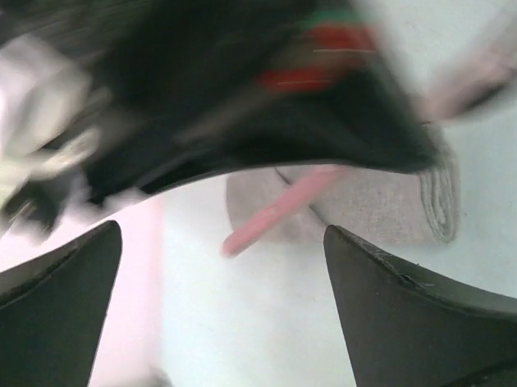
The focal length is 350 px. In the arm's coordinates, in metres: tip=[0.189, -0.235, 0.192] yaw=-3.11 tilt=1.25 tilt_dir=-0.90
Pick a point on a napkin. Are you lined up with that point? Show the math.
Napkin: at (368, 207)
Spot straight below the gripper: (460, 215)
Offset right in the picture ≈ -0.060 m
Offset up in the picture ≈ 0.003 m
Picture right, in the arm's axes = (cos(yaw), sin(yaw)) = (cos(-3.11), sin(-3.11)) = (-1.000, -0.032)
Picture up, in the arm's axes = (-sin(yaw), cos(yaw)) = (0.032, -1.000)
Move = offset right · picture right + offset up · picture up = -0.060 · (-1.000, -0.032) + 0.003 · (0.032, -1.000) = (0.060, -0.001) m
New position = tip + move = (0.189, -0.235) + (0.060, -0.001) = (0.249, -0.236) m
Distance to move = √(0.060² + (-0.001)²) = 0.060 m
Lined up (within 0.02 m)? 0.060 ≥ 0.02, so no
